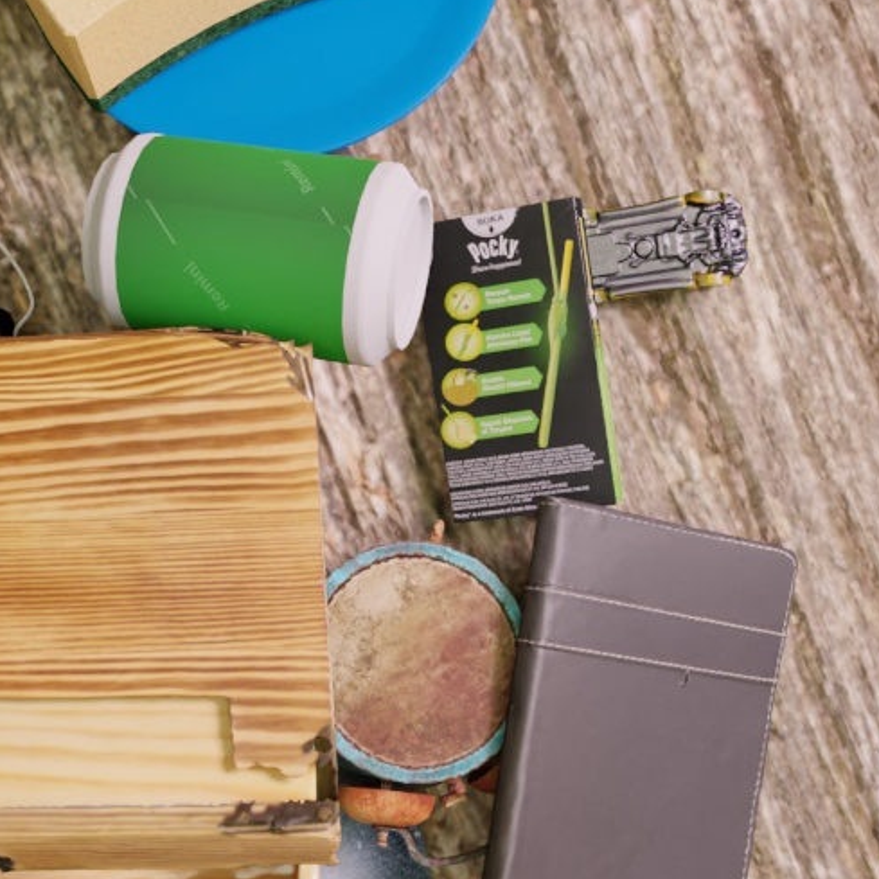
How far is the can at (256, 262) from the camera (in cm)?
72.3
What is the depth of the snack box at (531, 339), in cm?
80.6
